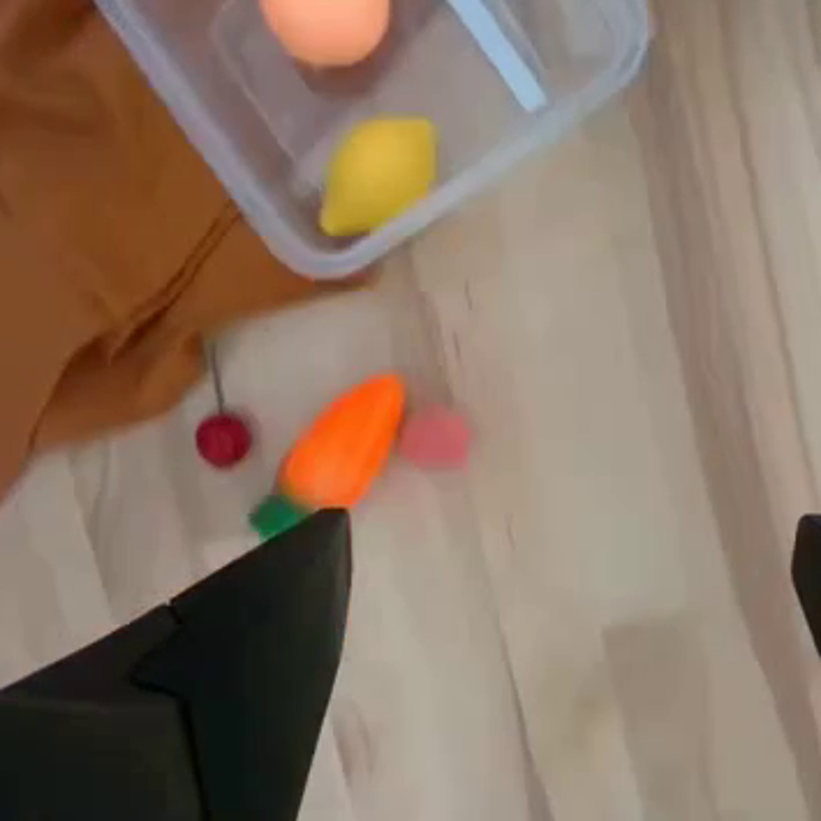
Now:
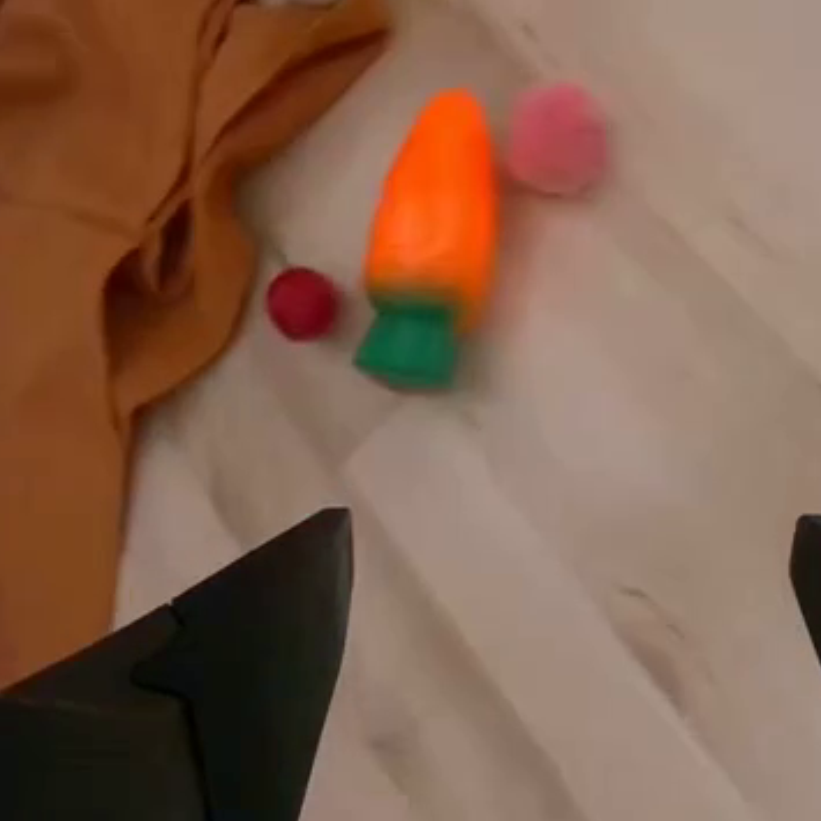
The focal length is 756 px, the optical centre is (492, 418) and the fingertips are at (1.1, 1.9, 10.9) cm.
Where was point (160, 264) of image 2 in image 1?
[122, 346]
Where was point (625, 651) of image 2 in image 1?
[335, 745]
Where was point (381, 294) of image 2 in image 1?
[287, 492]
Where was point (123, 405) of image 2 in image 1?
[44, 427]
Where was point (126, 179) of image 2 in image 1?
[121, 263]
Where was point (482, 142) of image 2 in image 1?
[396, 415]
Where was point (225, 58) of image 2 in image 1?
[237, 236]
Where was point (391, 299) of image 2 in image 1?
[293, 498]
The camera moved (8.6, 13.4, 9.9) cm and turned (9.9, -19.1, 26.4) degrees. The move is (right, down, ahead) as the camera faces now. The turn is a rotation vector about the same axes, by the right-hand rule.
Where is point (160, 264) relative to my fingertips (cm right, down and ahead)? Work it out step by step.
Match in image 1: (122, 346)
Lens distortion: small
With the camera's turn undone = (122, 346) rotated by (-9.9, 19.1, -26.4) degrees = (424, 578)
Disparity in y = 578 - 264 = 314 px
Pixels from centre = 578 - 418 = 160 px
Depth = (focal length * move down - pixels from centre * move ahead) / disparity = (756 * 13.4 - 160 * 9.9) / 314 = (10130.4 - 1584) / 314 = 8546.4 / 314 = 27.2 cm
Right of the camera = (x - centre x) * depth / focal length = (160 - 492) * 27.2 / 756 = -11.9 cm
Down from the camera = (y - centre y) * depth / focal length = (264 - 418) * 27.2 / 756 = -5.5 cm
Offset = (right, down, depth) - fingertips = (-11.9, -5.5, 27.2) - (1.1, 1.9, 10.9) = (-13.0, -7.4, 16.3) cm
Between the fingers? no
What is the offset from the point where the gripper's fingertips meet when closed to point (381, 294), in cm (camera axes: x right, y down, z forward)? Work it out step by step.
Match in image 1: (287, 492)
Lens distortion: small
With the camera's turn undone = (287, 492) rotated by (-9.9, 19.1, -26.4) degrees = (618, 649)
Disparity in y = 649 - 294 = 355 px
Pixels from centre = 649 - 418 = 231 px
Depth = (focal length * move down - pixels from centre * move ahead) / disparity = (756 * 13.4 - 231 * 9.9) / 355 = (10130.4 - 2286.9) / 355 = 7843.5 / 355 = 22.1 cm
Right of the camera = (x - centre x) * depth / focal length = (381 - 492) * 22.1 / 756 = -3.2 cm
Down from the camera = (y - centre y) * depth / focal length = (294 - 418) * 22.1 / 756 = -3.6 cm
Offset = (right, down, depth) - fingertips = (-3.2, -3.6, 22.1) - (1.1, 1.9, 10.9) = (-4.3, -5.5, 11.2) cm
Between the fingers? no
